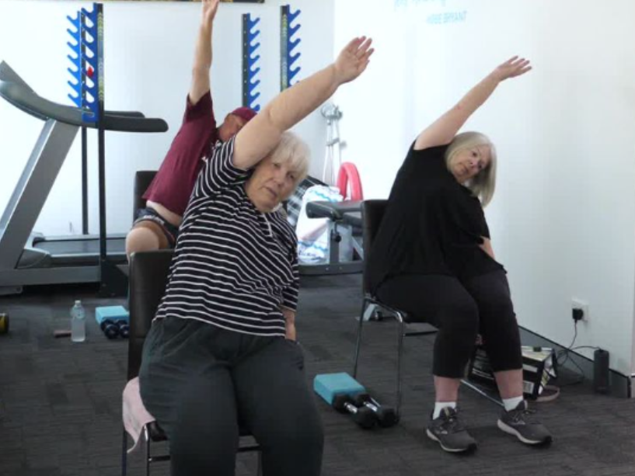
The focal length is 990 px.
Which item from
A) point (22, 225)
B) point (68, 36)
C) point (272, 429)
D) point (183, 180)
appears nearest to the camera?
point (272, 429)

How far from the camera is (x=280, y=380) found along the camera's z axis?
232 centimetres

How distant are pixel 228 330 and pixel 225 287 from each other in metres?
0.10

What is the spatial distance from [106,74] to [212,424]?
4602 millimetres

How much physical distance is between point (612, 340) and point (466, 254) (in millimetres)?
826

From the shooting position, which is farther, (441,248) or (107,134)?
(107,134)

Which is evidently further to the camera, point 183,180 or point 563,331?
point 563,331

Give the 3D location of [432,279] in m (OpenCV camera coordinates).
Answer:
(0.40, 0.14, 3.48)

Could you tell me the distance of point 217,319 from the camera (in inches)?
93.0

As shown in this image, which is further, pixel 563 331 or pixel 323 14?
pixel 323 14

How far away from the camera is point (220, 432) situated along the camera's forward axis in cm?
219

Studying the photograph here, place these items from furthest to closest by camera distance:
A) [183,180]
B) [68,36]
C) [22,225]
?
1. [68,36]
2. [22,225]
3. [183,180]

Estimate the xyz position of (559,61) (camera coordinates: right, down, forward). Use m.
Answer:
(1.01, -0.74, 4.21)

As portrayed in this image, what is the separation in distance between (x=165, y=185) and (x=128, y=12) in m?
3.31

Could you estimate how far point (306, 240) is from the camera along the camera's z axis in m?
6.06

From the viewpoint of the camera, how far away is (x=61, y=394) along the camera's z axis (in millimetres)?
3793

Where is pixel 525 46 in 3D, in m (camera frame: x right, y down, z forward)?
(0.92, -0.85, 4.44)

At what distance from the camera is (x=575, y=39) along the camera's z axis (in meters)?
4.11

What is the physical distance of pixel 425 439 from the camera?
3437mm

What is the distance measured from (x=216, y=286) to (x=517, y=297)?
256 cm

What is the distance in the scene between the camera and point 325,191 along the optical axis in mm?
6143

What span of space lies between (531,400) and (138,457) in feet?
5.01

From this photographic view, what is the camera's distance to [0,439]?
10.9 feet
